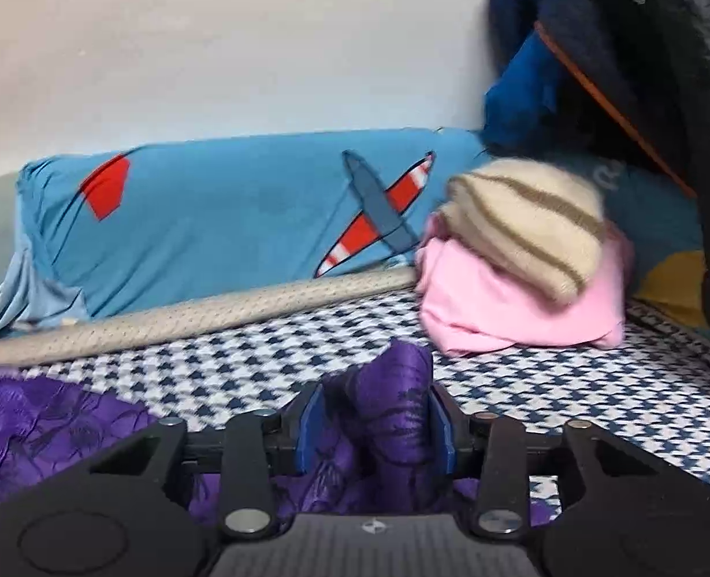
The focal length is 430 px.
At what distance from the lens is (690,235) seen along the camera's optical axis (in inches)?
14.29

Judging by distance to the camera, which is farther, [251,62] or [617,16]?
[251,62]

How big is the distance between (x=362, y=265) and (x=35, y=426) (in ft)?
1.21

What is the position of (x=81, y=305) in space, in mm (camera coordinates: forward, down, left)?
(357, 16, 265)

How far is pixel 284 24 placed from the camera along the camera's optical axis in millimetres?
446

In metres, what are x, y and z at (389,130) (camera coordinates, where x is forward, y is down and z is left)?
(0.506, -0.195, -0.041)

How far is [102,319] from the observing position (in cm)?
36.5

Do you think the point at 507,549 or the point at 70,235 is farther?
the point at 70,235

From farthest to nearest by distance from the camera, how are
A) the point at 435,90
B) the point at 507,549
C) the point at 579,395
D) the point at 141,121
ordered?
the point at 435,90 > the point at 141,121 > the point at 579,395 > the point at 507,549

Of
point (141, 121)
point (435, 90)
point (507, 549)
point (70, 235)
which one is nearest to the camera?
point (507, 549)

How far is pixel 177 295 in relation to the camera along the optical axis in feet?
1.33

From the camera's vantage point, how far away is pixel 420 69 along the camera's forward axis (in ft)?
1.78

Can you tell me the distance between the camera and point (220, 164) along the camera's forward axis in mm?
415

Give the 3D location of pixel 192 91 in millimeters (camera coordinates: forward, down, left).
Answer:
(434, -226, 189)

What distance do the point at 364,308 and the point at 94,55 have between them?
419 millimetres

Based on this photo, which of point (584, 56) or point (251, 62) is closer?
point (584, 56)

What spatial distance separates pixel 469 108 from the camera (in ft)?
1.97

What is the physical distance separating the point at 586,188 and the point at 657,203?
0.320ft

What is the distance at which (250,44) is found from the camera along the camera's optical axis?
44.0cm

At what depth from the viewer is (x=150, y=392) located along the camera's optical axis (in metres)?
0.31

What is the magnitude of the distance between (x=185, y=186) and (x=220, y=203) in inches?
1.62

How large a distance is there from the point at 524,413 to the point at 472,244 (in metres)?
0.19

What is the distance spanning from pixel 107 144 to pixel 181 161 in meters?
0.11
